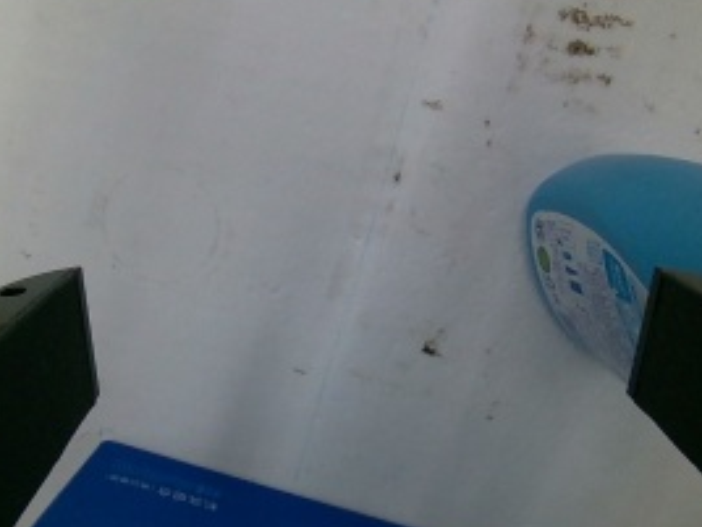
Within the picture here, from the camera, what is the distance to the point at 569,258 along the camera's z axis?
0.654 feet

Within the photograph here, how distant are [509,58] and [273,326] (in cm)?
14.5

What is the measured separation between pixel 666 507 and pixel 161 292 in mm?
252

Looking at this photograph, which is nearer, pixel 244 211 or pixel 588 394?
pixel 244 211

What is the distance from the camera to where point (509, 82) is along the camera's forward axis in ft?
0.757

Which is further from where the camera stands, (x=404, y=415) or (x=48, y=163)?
(x=404, y=415)

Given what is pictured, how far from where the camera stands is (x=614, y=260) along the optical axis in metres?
0.167

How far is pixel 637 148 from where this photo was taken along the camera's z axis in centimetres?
23.8

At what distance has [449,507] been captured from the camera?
0.872 ft

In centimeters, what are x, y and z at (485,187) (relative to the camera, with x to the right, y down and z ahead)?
(5.5, -3.1, 23.8)

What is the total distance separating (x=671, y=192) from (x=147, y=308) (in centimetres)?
19.7

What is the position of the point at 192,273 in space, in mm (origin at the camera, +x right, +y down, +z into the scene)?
(-68, 5, 240)

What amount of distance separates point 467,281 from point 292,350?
3.20 inches

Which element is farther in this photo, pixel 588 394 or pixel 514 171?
pixel 588 394

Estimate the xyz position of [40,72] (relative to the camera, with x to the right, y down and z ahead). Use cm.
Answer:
(-12.5, -7.7, 22.2)

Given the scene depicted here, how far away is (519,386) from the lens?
0.256 metres

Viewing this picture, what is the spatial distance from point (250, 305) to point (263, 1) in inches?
4.83

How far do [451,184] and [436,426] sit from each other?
10.8 centimetres

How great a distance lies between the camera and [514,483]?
265 mm

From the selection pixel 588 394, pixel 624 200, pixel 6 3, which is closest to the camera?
pixel 624 200

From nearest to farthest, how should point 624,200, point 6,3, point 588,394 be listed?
point 624,200, point 6,3, point 588,394

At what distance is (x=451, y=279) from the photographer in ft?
0.805

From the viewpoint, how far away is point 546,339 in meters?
0.253
